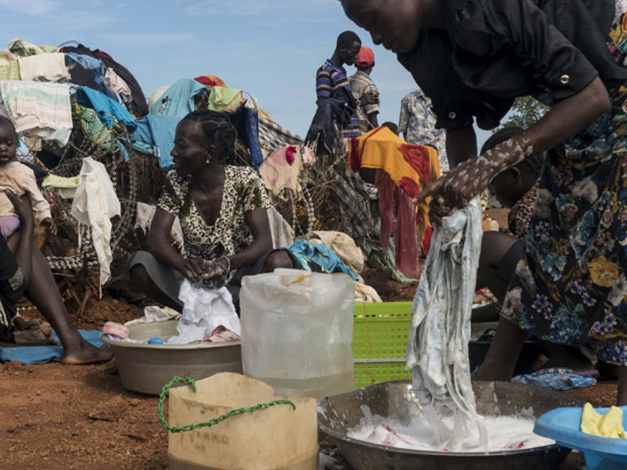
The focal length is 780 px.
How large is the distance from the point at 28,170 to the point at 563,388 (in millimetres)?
3040

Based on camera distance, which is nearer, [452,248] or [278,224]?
[452,248]

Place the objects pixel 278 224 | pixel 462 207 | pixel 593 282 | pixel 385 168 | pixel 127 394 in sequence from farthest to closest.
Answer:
1. pixel 385 168
2. pixel 278 224
3. pixel 127 394
4. pixel 593 282
5. pixel 462 207

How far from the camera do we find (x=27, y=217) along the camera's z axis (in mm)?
4006

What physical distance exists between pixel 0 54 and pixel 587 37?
5.49 m

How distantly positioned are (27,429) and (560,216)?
6.32 ft

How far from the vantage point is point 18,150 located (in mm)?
5129

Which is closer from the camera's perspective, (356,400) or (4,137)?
(356,400)

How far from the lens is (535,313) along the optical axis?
2552 millimetres

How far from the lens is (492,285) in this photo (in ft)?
10.8

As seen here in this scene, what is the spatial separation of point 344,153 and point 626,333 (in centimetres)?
481

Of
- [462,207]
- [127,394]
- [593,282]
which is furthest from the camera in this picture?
[127,394]

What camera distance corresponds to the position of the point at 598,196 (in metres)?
2.32

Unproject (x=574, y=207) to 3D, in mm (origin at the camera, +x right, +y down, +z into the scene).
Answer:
(801, -83, 2385)

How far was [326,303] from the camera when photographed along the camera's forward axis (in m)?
2.68

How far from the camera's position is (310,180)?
669 centimetres

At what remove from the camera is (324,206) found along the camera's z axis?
6.97 m

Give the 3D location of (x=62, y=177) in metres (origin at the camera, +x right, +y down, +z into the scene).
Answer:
(-1.57, -0.36, 4.91)

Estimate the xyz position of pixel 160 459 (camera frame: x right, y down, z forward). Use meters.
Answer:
(-0.47, 0.68, 2.37)

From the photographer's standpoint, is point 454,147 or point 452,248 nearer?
point 452,248

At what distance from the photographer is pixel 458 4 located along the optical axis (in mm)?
1907

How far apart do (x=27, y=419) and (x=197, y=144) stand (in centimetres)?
153

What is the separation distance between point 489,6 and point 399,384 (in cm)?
109
